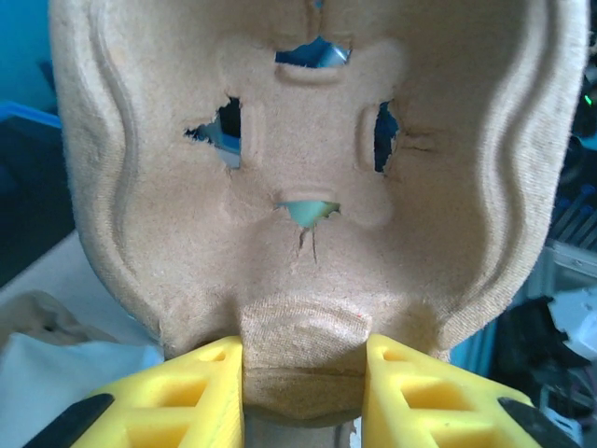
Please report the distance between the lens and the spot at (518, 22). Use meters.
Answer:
0.066 m.
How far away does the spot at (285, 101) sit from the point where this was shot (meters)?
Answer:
0.095 m.
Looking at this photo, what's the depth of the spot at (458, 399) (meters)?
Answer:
0.065 m.
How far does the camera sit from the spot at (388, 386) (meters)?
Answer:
0.066 m.
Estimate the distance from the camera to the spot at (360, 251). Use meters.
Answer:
0.096 m.
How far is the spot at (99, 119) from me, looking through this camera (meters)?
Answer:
0.067 m.
